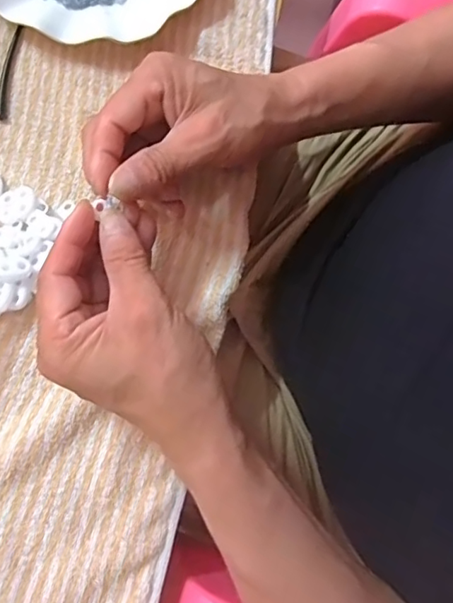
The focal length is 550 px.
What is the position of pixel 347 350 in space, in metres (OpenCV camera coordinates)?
(0.069, 0.024, 0.359)

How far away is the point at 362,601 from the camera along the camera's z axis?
0.30m

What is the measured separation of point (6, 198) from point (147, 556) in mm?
225

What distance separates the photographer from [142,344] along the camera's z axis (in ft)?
0.86

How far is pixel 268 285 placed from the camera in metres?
0.42

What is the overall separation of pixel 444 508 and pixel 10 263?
258 millimetres

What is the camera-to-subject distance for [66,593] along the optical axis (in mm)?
322

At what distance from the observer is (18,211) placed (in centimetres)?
32.6

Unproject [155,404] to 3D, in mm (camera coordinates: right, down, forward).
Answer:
(-35, 45, 265)

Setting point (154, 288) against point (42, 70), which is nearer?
point (154, 288)

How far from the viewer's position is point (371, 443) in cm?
34.2

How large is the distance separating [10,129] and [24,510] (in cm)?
23.6

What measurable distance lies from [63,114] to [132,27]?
0.248 ft

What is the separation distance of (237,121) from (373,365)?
6.37 inches

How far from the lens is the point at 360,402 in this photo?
0.35 meters

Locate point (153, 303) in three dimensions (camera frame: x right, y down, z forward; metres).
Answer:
(-0.036, -0.001, 0.265)

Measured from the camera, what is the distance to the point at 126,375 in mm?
263

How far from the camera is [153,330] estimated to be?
0.859 ft

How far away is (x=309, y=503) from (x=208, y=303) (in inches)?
5.84

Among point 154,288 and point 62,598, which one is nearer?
point 154,288
